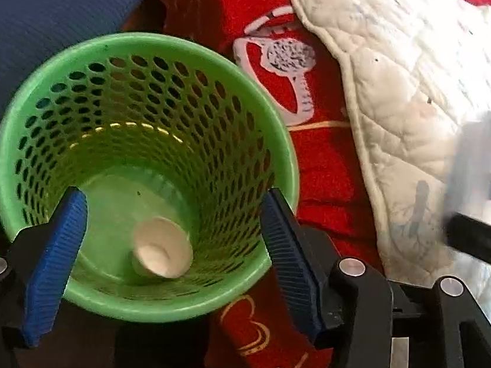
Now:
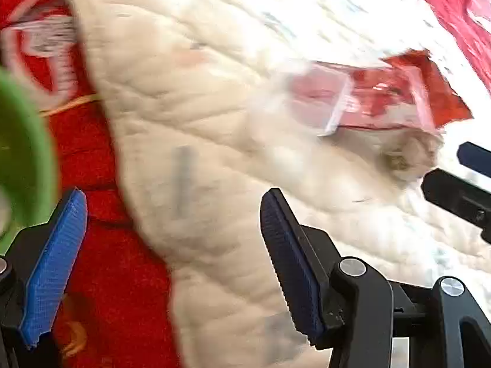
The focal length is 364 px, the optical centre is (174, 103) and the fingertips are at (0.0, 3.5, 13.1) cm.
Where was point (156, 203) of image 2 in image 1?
[398, 223]
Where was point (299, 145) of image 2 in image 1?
[480, 192]
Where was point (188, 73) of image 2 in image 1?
[425, 122]
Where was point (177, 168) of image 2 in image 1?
[417, 197]
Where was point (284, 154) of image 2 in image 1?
[473, 198]
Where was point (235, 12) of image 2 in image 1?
[444, 76]
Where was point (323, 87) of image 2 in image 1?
out of view
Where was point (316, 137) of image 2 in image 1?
[488, 188]
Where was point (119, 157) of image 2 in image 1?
[367, 180]
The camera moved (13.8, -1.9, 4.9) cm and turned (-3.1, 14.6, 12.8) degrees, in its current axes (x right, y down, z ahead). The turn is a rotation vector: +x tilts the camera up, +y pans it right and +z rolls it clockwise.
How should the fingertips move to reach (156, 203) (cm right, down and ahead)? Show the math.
Same point in image 1: (398, 223)
Lens distortion: too large to triangulate
Depth by eye ~ 23.2 cm
Right of the camera ~ -1.2 cm
Down from the camera ~ 6.6 cm
Offset = (right, down, depth) - fingertips = (-1.2, 6.6, 23.2) - (0.0, 3.5, 13.1) = (-1.2, 3.1, 10.1) cm
Between the fingers? no
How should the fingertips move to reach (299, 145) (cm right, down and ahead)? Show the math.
Same point in image 1: (480, 192)
Lens distortion: too large to triangulate
Depth by eye ~ 25.9 cm
Right of the camera ~ 9.3 cm
Down from the camera ~ 3.2 cm
Offset = (right, down, depth) - fingertips = (9.3, 3.2, 25.9) - (0.0, 3.5, 13.1) = (9.3, -0.3, 12.8) cm
Between the fingers? no
